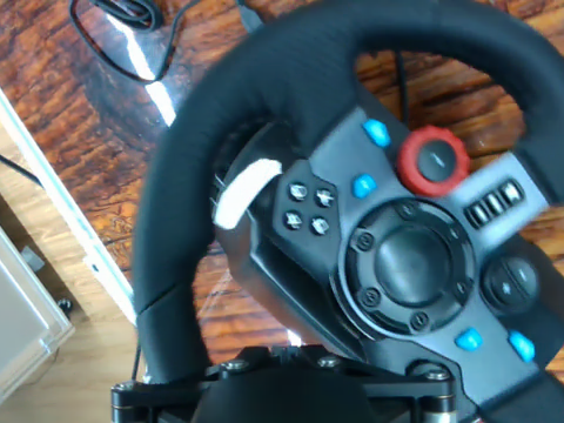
Q: Compute the depth of the surface at 243,195 in camera coordinates.
A: approximately 10.6 inches
Q: Range to the surface at 436,46?
A: approximately 10.9 inches
Q: Which one is less deep in the scene, the surface at 269,170 or the surface at 53,384?
A: the surface at 269,170
Q: How far back from the lens is the surface at 282,131?
A: approximately 10.3 inches
Q: Give me the range from the camera to the surface at 351,259.
A: approximately 10.6 inches
Q: Compute the depth of the surface at 219,132 in camera coordinates.
A: approximately 9.7 inches
